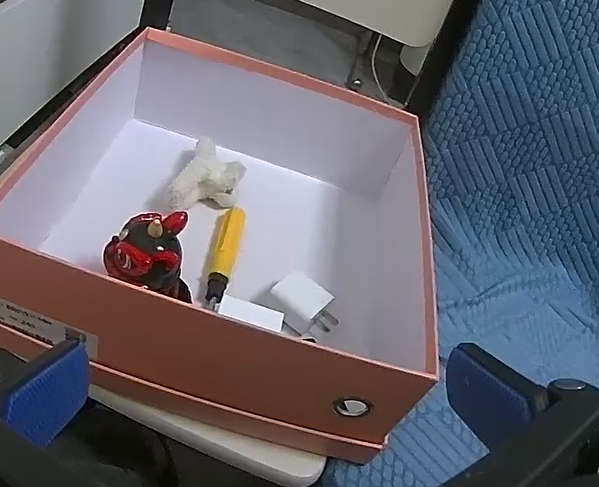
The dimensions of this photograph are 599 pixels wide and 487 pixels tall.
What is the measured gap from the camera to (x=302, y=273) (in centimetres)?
60.5

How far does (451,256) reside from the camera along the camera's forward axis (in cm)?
69.2

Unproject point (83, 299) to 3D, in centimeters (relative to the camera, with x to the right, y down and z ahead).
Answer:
(-14.8, 3.9, 37.9)

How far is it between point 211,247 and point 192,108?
0.180 m

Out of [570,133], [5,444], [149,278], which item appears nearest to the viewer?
[5,444]

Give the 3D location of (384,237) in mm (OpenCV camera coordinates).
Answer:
(92, -7, 624)

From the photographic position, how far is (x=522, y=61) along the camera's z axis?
565mm

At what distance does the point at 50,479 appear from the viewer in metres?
0.066

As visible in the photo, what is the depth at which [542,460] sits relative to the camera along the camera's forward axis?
0.240ft

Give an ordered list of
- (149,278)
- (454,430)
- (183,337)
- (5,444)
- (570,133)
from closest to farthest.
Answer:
(5,444) → (183,337) → (149,278) → (454,430) → (570,133)

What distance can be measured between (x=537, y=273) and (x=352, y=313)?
28.3cm

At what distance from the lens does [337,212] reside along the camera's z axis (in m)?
0.689

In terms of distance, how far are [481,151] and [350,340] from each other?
266mm

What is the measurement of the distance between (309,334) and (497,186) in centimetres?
29.8

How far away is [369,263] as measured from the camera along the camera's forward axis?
639mm

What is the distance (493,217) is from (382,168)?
0.155 metres

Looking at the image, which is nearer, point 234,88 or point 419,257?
point 419,257

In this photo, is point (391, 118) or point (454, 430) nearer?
point (454, 430)

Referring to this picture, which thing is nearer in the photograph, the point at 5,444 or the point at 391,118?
the point at 5,444

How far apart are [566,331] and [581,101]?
28.4 cm

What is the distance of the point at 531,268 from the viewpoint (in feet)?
2.310

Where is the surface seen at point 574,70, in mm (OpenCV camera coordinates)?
(300, -183, 557)

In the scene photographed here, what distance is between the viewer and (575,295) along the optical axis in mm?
705
